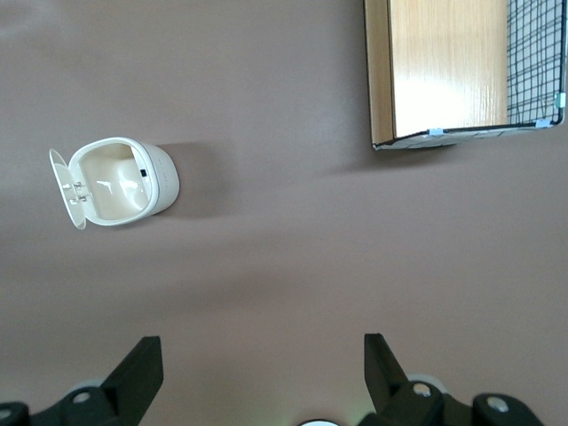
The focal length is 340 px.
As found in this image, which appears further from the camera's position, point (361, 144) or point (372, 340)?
point (361, 144)

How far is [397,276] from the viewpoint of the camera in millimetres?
663

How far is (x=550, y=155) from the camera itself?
0.626 m

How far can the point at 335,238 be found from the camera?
2.156ft

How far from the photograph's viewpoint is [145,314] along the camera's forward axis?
2.255 feet

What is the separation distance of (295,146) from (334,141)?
71mm

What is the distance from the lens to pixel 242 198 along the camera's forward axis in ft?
2.141

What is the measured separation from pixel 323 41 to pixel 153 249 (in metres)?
0.507

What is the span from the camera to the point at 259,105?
62.9cm

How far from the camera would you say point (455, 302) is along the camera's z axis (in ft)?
2.187

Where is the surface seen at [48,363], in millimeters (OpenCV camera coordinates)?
(-500, 313, 707)

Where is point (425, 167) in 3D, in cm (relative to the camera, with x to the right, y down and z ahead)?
(25.6, -8.6, 63.6)

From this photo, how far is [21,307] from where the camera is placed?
69.3 cm

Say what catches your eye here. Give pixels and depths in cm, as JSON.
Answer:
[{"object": "trash can", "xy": [121, 181], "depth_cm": 56.7}]

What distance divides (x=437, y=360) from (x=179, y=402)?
537mm

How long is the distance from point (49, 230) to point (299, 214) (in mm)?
496

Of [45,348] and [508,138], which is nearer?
[508,138]
